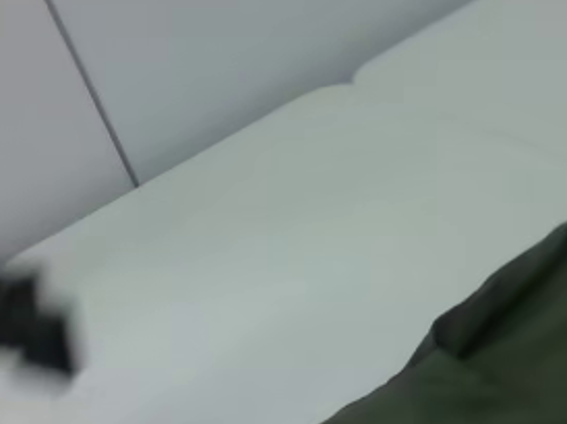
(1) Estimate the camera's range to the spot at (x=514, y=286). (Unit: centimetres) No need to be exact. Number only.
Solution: 55
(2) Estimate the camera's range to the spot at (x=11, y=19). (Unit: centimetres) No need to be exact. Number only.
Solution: 78
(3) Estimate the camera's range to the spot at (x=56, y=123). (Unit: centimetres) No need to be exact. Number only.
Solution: 82
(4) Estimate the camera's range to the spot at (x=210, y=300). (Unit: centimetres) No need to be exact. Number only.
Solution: 66
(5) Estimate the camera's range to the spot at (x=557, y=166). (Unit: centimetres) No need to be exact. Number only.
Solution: 64
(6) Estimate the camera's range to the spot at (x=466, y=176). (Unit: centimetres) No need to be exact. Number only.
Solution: 67
